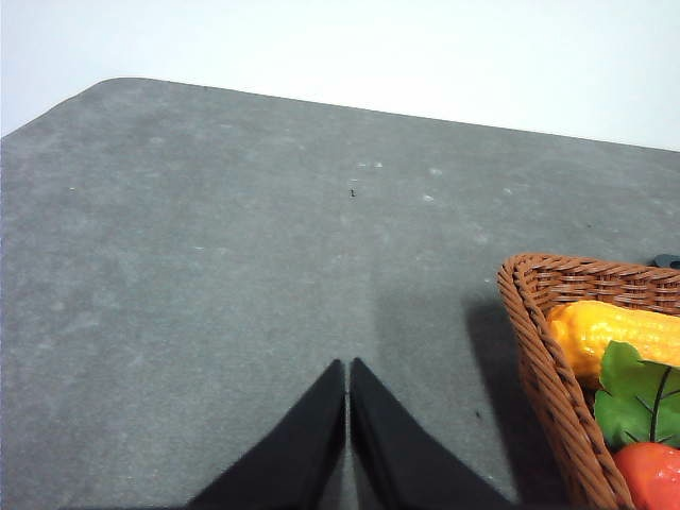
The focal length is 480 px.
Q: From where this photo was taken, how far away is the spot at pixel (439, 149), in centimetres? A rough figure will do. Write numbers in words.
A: Sixty-three centimetres.
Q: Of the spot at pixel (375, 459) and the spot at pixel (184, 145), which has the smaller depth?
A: The spot at pixel (375, 459).
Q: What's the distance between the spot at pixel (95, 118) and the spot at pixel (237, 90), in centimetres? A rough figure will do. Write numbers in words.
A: Twenty-two centimetres.
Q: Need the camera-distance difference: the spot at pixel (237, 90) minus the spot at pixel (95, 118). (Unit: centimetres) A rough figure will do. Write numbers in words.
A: Seventeen centimetres.
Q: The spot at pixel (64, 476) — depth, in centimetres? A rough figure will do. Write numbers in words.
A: Twenty-one centimetres.
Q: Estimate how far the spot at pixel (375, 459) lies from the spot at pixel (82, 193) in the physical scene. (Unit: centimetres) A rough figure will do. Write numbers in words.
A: Forty-one centimetres.
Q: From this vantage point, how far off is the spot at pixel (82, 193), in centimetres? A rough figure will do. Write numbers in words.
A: Forty-one centimetres.
